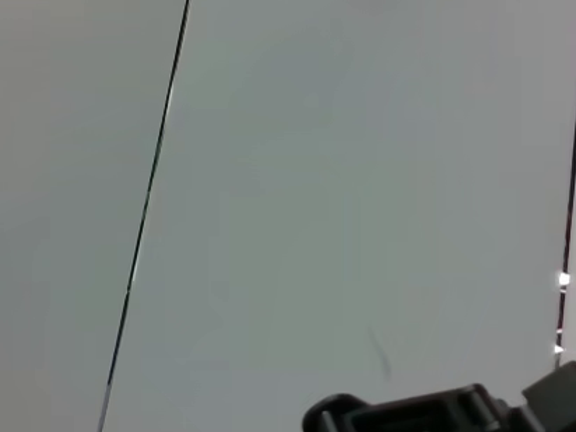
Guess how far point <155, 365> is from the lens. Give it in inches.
~26.4 in
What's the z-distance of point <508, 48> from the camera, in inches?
~33.0 in
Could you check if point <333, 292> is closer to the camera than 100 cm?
yep
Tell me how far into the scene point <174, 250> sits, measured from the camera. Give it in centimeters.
~69.1 cm
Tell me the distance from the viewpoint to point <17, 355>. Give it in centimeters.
~63.5 cm
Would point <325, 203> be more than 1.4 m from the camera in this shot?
nope
